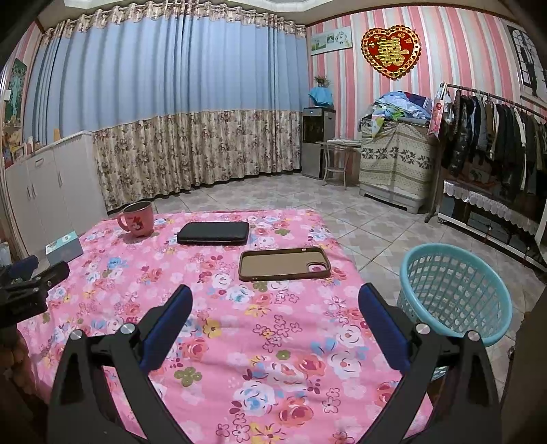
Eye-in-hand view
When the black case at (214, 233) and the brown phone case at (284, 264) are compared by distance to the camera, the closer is the brown phone case.
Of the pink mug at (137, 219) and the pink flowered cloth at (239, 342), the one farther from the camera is the pink mug.
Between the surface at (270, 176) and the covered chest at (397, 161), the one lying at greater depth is the surface at (270, 176).
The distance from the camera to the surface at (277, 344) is 20.8 cm.
